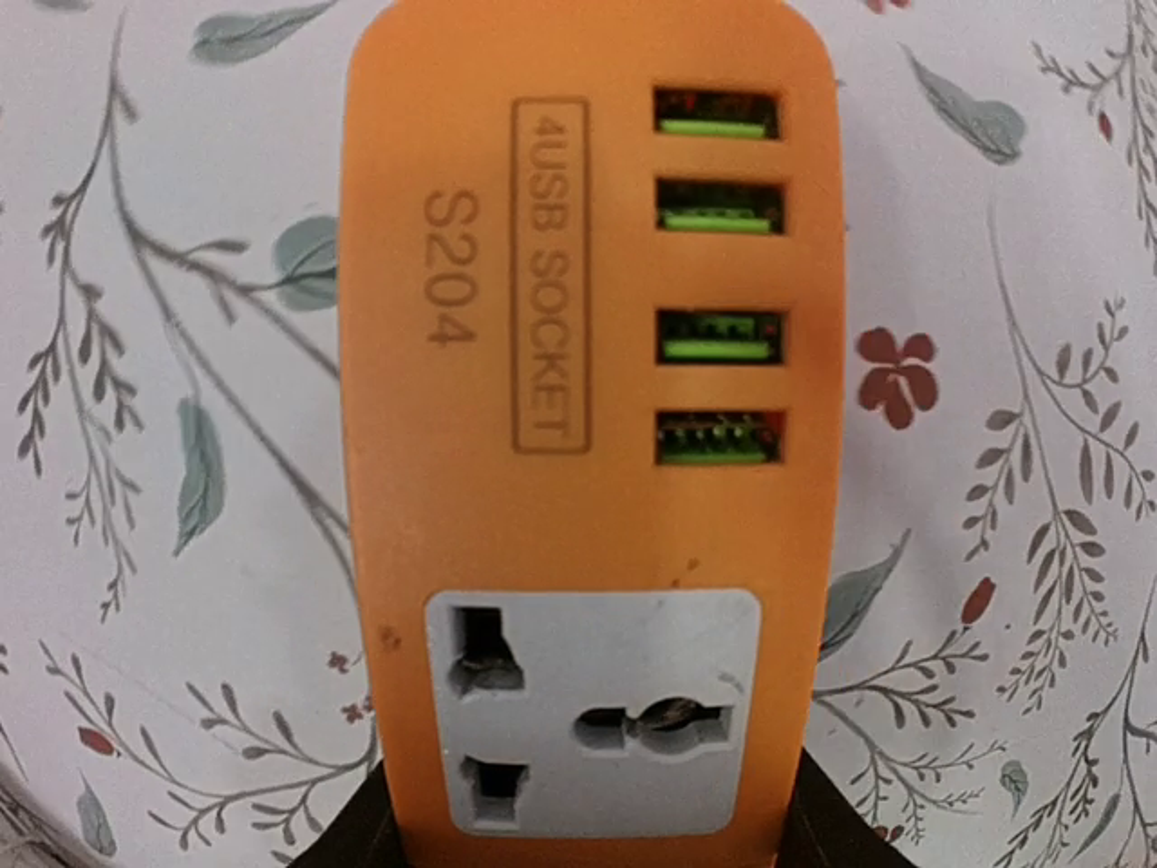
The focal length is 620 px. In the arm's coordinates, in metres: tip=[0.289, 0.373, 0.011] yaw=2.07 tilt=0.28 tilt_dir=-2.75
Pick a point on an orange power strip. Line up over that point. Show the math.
Orange power strip: at (592, 203)
Spot straight below the gripper: (587, 736)
Error right in the picture ≈ 0.001 m
Error up in the picture ≈ 0.078 m
Picture right, in the arm's axes = (cos(yaw), sin(yaw)) = (cos(2.07), sin(2.07)) = (-0.479, 0.878)
Picture up, in the arm's axes = (-sin(yaw), cos(yaw)) = (-0.878, -0.479)
Move = error right × picture right + error up × picture up = 0.001 × (-0.479, 0.878) + 0.078 × (-0.878, -0.479) = (-0.069, -0.036) m
Target = tip + move = (0.289, 0.373) + (-0.069, -0.036) = (0.220, 0.337) m
Distance to move = √((-0.069)² + (-0.036)²) = 0.078 m
Already lined up (within 0.02 m)? 0.078 ≥ 0.02, so no
